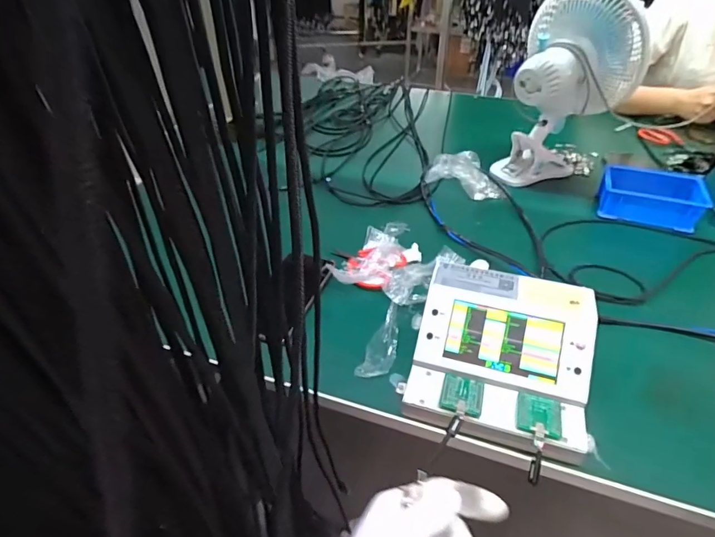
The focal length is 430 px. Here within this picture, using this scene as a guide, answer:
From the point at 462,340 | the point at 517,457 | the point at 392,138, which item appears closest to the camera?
the point at 517,457

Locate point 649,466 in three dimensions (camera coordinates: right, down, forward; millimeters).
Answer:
(282, 191, 417)

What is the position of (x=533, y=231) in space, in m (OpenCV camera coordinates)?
(0.278, -0.059, 0.684)

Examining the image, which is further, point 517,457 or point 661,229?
point 661,229

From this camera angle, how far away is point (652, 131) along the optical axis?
92.5 centimetres

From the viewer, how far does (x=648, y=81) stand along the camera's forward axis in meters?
1.071

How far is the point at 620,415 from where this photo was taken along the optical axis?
17.51 inches

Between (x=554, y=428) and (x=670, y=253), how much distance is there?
1.336 feet

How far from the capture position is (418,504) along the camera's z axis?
315 millimetres

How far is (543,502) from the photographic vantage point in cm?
87.2

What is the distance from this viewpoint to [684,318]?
0.526 meters

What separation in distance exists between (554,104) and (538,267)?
0.311 metres

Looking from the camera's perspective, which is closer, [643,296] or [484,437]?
[484,437]

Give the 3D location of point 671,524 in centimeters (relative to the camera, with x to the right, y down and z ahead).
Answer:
(54.3, 44.3, 74.8)

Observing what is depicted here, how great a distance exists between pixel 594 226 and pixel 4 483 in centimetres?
92.2

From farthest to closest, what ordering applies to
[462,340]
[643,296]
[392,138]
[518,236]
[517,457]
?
[392,138] > [518,236] > [643,296] > [462,340] > [517,457]

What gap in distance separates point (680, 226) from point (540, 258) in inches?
10.21

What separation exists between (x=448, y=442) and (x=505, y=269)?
0.290m

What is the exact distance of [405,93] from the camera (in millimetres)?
1131

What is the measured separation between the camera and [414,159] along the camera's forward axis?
0.867 metres

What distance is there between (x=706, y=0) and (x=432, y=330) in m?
1.045

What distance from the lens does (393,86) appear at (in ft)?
3.849
